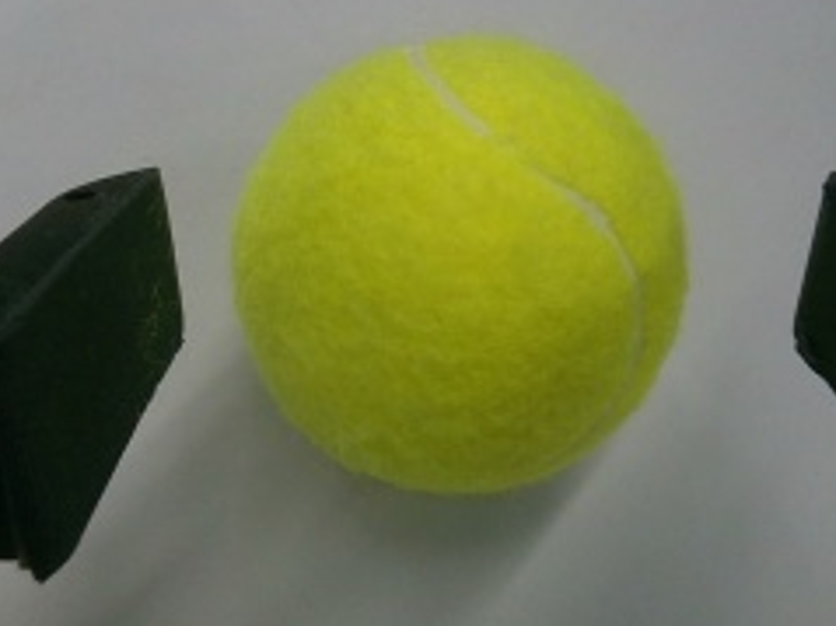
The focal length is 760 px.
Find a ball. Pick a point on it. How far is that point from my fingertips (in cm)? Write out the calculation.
Where the fingertips would meet: at (473, 243), depth ≈ 10.8 cm
Ball: at (459, 264), depth ≈ 8.5 cm
Ahead = object depth − fingertip depth = 8.5 − 10.8 = -2.3 cm
Right of the fingertips ≈ -0.2 cm
Down from the fingertips ≈ 0.3 cm
Distance = √(ahead² + right² + down²) = √((-2.3)² + (-0.2)² + 0.3²) = 2.3 cm
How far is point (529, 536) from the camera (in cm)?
13.3
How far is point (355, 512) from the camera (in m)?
0.129
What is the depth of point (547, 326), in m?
0.087
